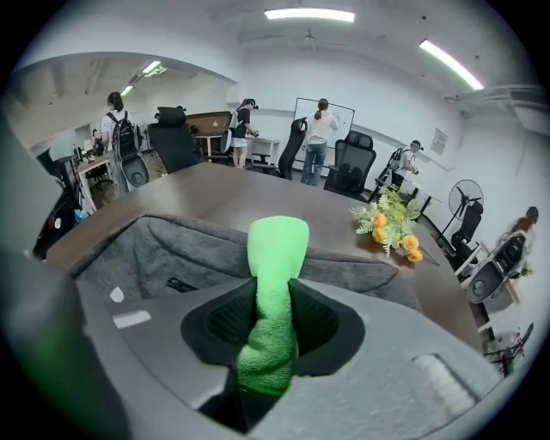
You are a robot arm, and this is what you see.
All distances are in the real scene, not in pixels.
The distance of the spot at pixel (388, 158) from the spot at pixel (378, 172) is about 39.8 cm.
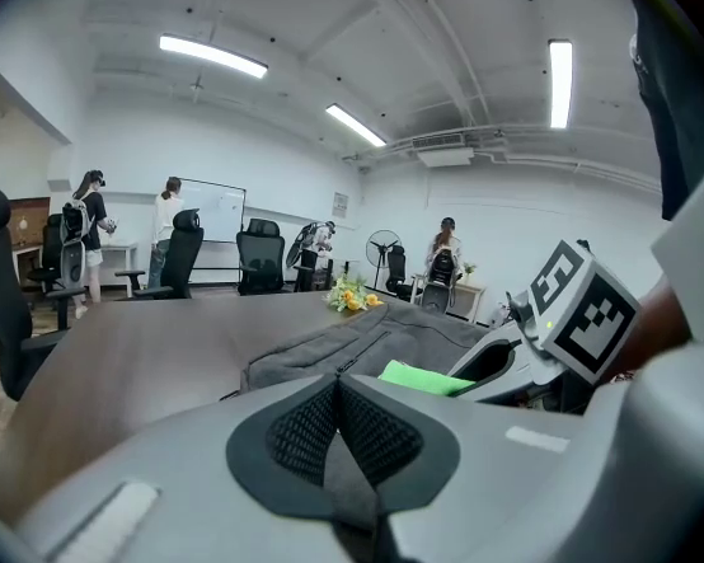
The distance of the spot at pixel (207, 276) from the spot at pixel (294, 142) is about 289.0 cm.
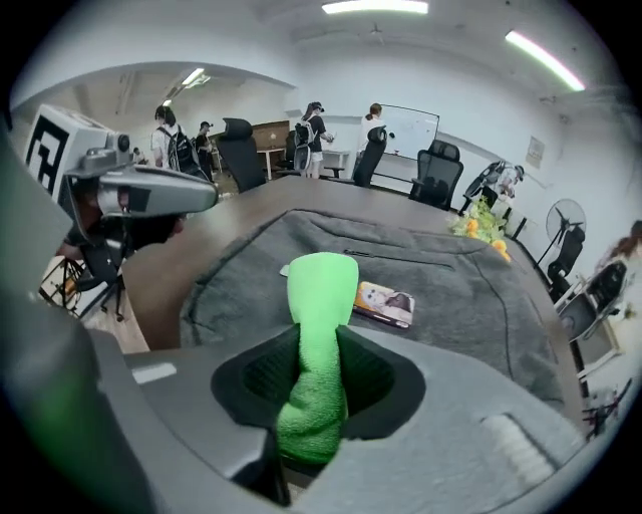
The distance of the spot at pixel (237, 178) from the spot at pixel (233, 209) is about 76.9 cm.
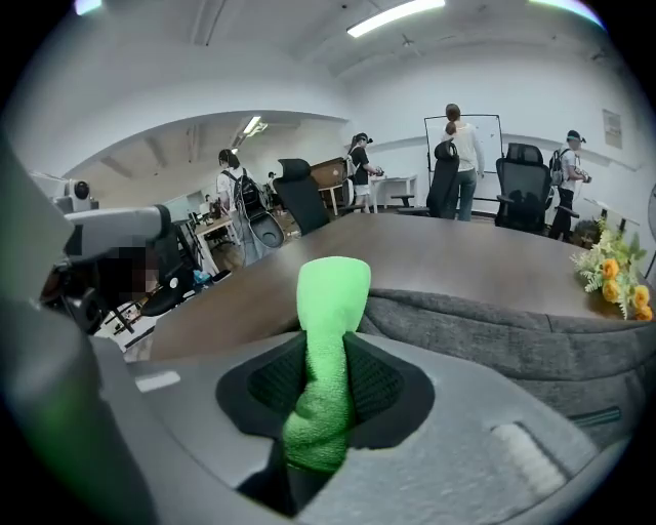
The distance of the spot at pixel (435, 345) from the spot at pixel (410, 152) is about 342.4 cm.
